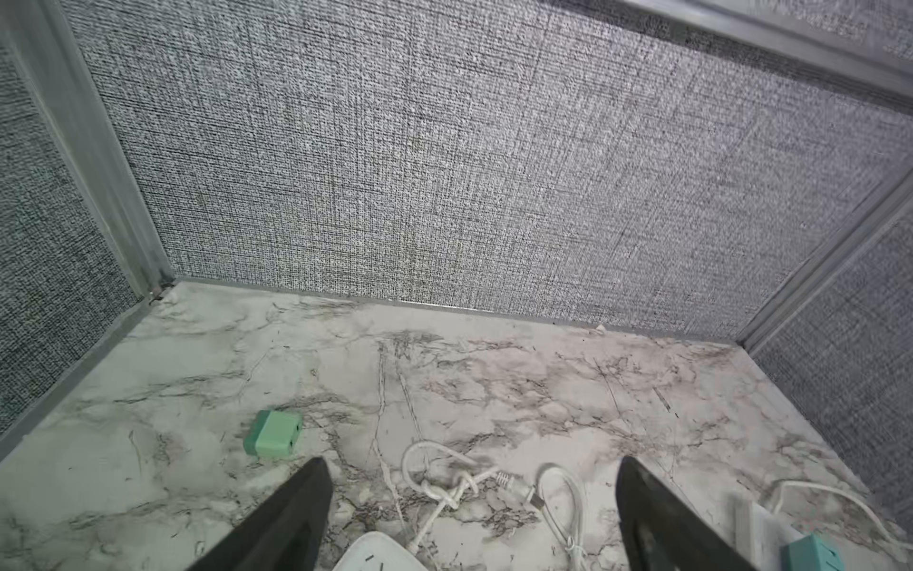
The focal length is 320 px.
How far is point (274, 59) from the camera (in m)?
0.380
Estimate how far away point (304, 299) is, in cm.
52.2
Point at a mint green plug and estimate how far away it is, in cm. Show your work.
Location: (271, 438)
Edges: (250, 431), (297, 437)
Size in pixels = sqrt((297 - 250)^2 + (437 - 431)^2) = 47 px
Actual size: about 4.8 cm
Distance from the camera = focal length * actual size / size in pixels = 320 * 4.8 / 47 = 32.7 cm
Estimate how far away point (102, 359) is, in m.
0.386
